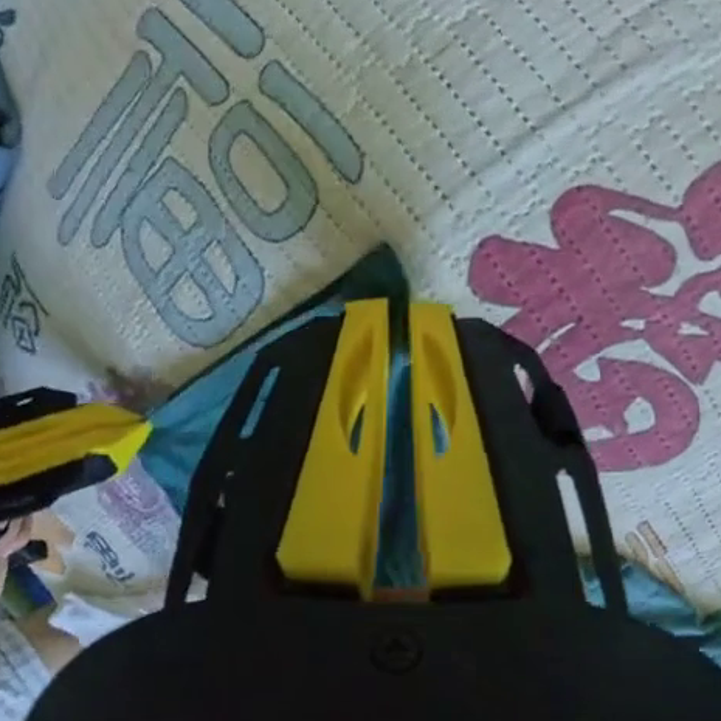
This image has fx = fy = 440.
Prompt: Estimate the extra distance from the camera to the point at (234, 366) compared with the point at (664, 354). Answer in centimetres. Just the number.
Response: 5.1

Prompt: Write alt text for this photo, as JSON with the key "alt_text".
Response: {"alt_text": "Black and yellow grippers at a teal cloth over a pale quilted cover printed with large pink and grey-blue characters."}

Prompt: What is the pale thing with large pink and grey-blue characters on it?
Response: It looks like a quilted bed cover or blanket.

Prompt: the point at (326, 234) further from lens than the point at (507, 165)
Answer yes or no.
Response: yes

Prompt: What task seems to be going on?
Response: Two grippers seem to be handling a piece of teal fabric, perhaps to fold or spread it.

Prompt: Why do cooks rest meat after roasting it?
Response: Resting helps the meat hold on to more of its juices when it is cut.

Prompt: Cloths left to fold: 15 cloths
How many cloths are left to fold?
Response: There are 15 cloths left to fold.

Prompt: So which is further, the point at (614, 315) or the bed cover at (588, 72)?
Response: point at (614, 315)

